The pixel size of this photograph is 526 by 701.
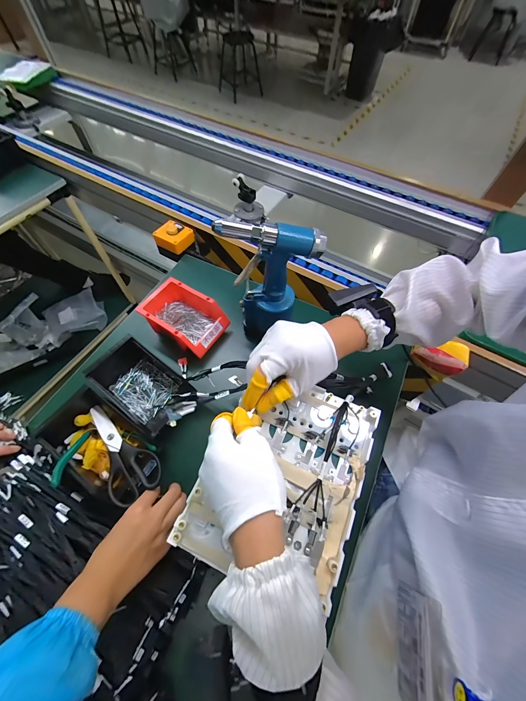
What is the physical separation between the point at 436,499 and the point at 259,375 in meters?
0.284

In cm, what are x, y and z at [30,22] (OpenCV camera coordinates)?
(-121.7, -172.2, 140.4)

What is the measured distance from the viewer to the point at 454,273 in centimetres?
36.1

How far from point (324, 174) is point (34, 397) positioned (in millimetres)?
1563

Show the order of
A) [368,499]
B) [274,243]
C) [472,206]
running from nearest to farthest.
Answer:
[274,243]
[368,499]
[472,206]

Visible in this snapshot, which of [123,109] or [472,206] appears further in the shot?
[123,109]

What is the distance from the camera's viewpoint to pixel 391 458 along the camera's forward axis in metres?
0.476

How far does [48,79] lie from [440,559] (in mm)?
2482

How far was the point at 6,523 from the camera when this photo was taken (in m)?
0.375

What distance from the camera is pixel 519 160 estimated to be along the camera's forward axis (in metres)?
0.699

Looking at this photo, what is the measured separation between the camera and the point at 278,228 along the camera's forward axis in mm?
385

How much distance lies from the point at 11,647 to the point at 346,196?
1203 millimetres

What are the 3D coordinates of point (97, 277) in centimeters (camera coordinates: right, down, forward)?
(-95.0, -41.7, 153.5)

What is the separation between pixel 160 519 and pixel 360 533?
31.7 cm

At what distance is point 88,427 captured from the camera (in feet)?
1.556

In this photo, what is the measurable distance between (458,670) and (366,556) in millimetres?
187

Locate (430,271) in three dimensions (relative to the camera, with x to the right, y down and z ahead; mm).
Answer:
(226, -107, 363)

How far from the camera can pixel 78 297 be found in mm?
1405

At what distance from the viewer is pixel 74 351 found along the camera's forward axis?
1.403 meters

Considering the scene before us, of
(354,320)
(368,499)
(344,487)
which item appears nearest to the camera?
(344,487)

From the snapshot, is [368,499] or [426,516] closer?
[426,516]

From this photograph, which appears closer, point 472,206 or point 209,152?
point 472,206

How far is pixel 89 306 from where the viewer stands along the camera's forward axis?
138.0 centimetres
